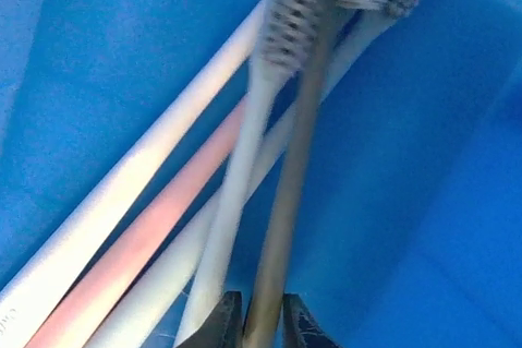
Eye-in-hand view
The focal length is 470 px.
the bin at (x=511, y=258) from gripper fingertips: 0.072 m
